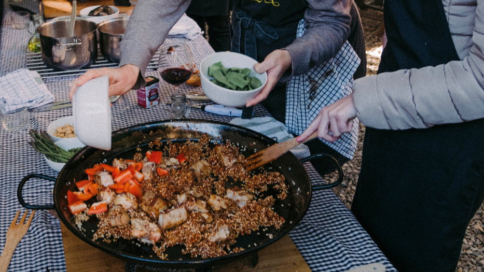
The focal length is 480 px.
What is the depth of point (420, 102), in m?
0.87
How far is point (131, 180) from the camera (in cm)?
108.6
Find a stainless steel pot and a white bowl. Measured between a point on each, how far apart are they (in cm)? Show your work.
Stainless steel pot: at (67, 44), depth ≈ 156.8 cm
White bowl: at (93, 113), depth ≈ 91.0 cm
Offset in the image plane ≈ 32.6 cm
Depth offset = 156.8 - 91.0 = 65.8 cm
Distance = sqrt(offset in the image plane^2 + depth offset^2) = sqrt(32.6^2 + 65.8^2) = 73.4 cm
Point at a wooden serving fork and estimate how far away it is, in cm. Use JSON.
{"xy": [272, 153], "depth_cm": 106.5}
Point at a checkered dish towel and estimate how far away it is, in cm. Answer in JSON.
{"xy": [322, 95], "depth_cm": 143.6}
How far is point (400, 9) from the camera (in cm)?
103.1
